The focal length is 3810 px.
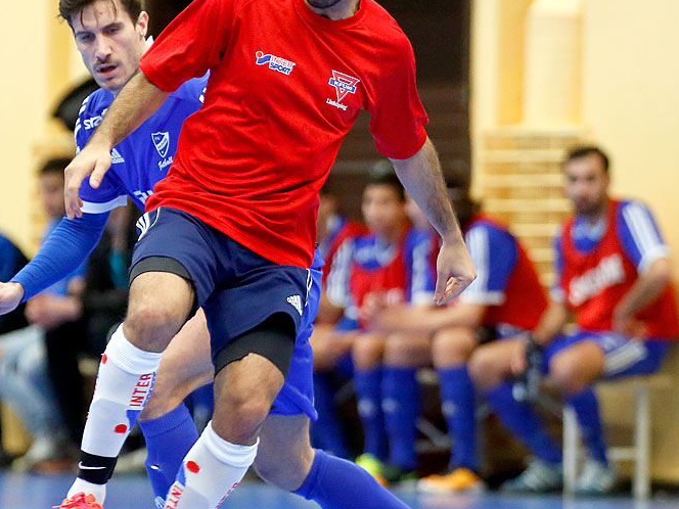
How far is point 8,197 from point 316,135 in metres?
15.1

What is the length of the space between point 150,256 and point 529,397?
439 inches

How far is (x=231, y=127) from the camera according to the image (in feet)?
28.8

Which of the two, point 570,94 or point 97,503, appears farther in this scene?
point 570,94

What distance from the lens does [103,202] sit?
9.65 m

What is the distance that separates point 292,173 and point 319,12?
39cm

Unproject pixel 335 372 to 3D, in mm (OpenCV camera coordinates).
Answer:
(-20, 667, 21543)

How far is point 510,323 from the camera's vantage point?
20.1 m

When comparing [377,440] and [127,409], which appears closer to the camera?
[127,409]

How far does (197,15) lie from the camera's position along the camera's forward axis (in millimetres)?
8725

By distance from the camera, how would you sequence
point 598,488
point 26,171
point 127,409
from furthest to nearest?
1. point 26,171
2. point 598,488
3. point 127,409

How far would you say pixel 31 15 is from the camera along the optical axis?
23.8 m

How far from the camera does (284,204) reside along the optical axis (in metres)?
8.76

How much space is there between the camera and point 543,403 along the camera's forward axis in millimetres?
20793

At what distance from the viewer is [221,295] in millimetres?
8625

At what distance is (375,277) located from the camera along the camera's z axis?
2118cm

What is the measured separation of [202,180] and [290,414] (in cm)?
72

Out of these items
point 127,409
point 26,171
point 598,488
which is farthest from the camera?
point 26,171

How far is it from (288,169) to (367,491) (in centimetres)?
106

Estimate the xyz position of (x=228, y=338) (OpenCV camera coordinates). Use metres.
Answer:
(-0.25, 0.19, 8.56)

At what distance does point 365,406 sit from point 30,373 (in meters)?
2.19

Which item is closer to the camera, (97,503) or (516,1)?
(97,503)

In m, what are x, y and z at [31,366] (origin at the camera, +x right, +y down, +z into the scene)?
(-1.76, 0.64, 21.73)
